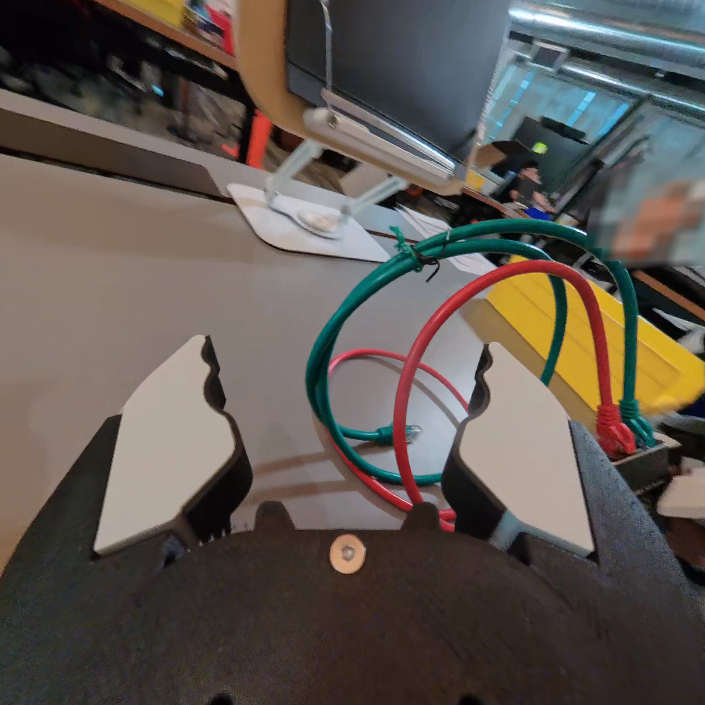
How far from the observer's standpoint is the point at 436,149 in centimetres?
36.5

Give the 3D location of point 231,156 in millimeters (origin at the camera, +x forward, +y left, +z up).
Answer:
(2765, 1134, 1835)

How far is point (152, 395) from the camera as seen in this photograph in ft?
0.29

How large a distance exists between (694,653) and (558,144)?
6.53m

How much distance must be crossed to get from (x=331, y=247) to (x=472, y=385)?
0.26 metres

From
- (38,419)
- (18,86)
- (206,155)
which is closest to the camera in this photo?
(38,419)

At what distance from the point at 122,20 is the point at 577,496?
186.1cm

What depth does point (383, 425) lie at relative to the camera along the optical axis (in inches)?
8.94

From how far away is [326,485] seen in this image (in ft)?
0.57

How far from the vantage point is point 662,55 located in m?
3.68

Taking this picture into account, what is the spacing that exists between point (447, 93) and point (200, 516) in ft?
1.51

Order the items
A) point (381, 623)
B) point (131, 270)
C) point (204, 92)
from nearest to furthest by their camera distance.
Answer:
point (381, 623)
point (131, 270)
point (204, 92)

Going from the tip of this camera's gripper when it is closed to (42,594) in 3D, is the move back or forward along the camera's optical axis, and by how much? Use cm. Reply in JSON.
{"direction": "back", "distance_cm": 9.6}

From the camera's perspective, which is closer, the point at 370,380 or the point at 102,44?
the point at 370,380

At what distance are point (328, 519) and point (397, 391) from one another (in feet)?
0.29

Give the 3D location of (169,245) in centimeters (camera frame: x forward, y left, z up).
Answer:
(27.1, 16.8, 9.8)

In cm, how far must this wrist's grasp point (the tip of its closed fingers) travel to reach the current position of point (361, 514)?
10.8

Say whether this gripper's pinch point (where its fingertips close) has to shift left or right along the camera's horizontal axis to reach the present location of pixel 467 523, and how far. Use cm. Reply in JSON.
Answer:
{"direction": "right", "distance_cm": 2.9}

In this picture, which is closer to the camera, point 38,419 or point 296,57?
point 38,419

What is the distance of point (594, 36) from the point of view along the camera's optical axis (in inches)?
160.11

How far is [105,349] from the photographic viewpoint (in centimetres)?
17.6

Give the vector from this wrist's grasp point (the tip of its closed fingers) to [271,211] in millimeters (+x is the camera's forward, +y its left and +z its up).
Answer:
(267, 111, 186)

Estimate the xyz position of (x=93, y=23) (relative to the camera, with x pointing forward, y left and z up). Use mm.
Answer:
(1077, 944, 1198)

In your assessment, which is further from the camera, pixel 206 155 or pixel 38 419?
pixel 206 155

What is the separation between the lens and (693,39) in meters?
3.37

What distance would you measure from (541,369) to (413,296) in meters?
0.22

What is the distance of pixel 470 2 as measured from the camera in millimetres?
323
